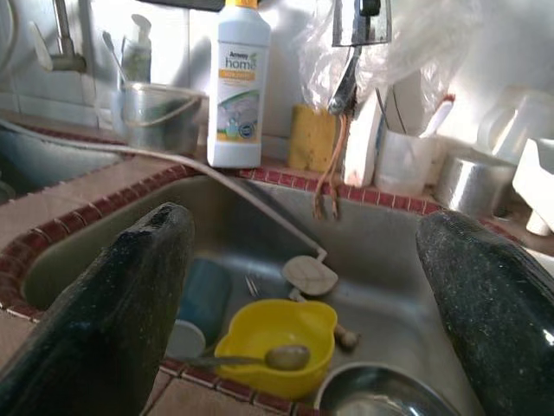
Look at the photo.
What's the distance from my viewpoint to the spoon at (289, 357)?
36.1 centimeters

which is deeper the surface at (467, 137) or the surface at (383, 48)
The surface at (467, 137)

Could you figure out which of the surface at (126, 48) and the steel bowl at (380, 393) is farther away?
The surface at (126, 48)

Tell me how far into the scene the surface at (338, 337) sits, measured from the camera.
43.6 centimeters

Distance of the surface at (222, 316) from camera < 60 centimeters? (yes/no)
Yes

distance camera the surface at (449, 207)
45.0 centimeters

